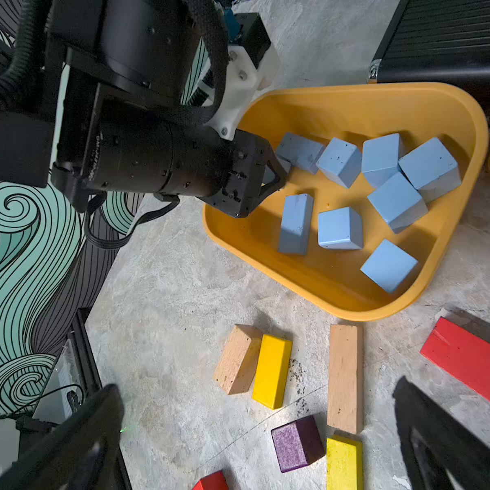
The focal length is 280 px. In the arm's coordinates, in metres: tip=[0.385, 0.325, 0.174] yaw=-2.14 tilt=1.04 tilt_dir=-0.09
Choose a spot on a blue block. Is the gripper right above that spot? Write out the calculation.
Blue block: at (390, 264)
Going straight down, the gripper lands at: (384, 383)
Offset right in the picture ≈ 0.026 m
Offset up in the picture ≈ 0.077 m
Picture right, in the arm's axes = (cos(yaw), sin(yaw)) = (cos(-2.14), sin(-2.14)) = (-0.539, -0.842)
Picture up, in the arm's axes = (-sin(yaw), cos(yaw)) = (0.842, -0.539)
Move = offset right × picture right + offset up × picture up = 0.026 × (-0.539, -0.842) + 0.077 × (0.842, -0.539) = (0.051, -0.063) m
New position = tip + move = (0.385, 0.325) + (0.051, -0.063) = (0.436, 0.262) m
Distance to move = √(0.051² + (-0.063)²) = 0.081 m
Lined up (within 0.02 m)? 0.081 ≥ 0.02, so no
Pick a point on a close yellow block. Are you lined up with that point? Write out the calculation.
Close yellow block: at (275, 348)
Going straight down, the gripper lands at: (384, 383)
Offset right in the picture ≈ -0.092 m
Offset up in the picture ≈ 0.028 m
Picture right, in the arm's axes = (cos(yaw), sin(yaw)) = (cos(-2.14), sin(-2.14)) = (-0.539, -0.842)
Picture up, in the arm's axes = (-sin(yaw), cos(yaw)) = (0.842, -0.539)
Move = offset right × picture right + offset up × picture up = -0.092 × (-0.539, -0.842) + 0.028 × (0.842, -0.539) = (0.073, 0.062) m
New position = tip + move = (0.385, 0.325) + (0.073, 0.062) = (0.458, 0.387) m
Distance to move = √(0.073² + 0.062²) = 0.096 m
Lined up (within 0.02 m)? 0.096 ≥ 0.02, so no
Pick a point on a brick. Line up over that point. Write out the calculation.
Brick: at (234, 371)
Going straight down, the gripper lands at: (384, 383)
Offset right in the picture ≈ -0.133 m
Offset up in the picture ≈ 0.007 m
Picture right, in the arm's axes = (cos(yaw), sin(yaw)) = (cos(-2.14), sin(-2.14)) = (-0.539, -0.842)
Picture up, in the arm's axes = (-sin(yaw), cos(yaw)) = (0.842, -0.539)
Move = offset right × picture right + offset up × picture up = -0.133 × (-0.539, -0.842) + 0.007 × (0.842, -0.539) = (0.078, 0.108) m
New position = tip + move = (0.385, 0.325) + (0.078, 0.108) = (0.463, 0.433) m
Distance to move = √(0.078² + 0.108²) = 0.133 m
Lined up already (within 0.02 m)? 0.133 ≥ 0.02, so no
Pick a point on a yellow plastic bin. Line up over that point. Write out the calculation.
Yellow plastic bin: at (357, 113)
Going straight down, the gripper lands at: (384, 383)
Offset right in the picture ≈ 0.025 m, after correcting for the viewing angle (in raw pixels, the point is left of the landing spot)
Offset up in the picture ≈ 0.211 m
Picture right, in the arm's axes = (cos(yaw), sin(yaw)) = (cos(-2.14), sin(-2.14)) = (-0.539, -0.842)
Picture up, in the arm's axes = (-sin(yaw), cos(yaw)) = (0.842, -0.539)
Move = offset right × picture right + offset up × picture up = 0.025 × (-0.539, -0.842) + 0.211 × (0.842, -0.539) = (0.164, -0.135) m
New position = tip + move = (0.385, 0.325) + (0.164, -0.135) = (0.549, 0.190) m
Distance to move = √(0.164² + (-0.135)²) = 0.212 m
Lined up already (within 0.02 m)? 0.212 ≥ 0.02, so no
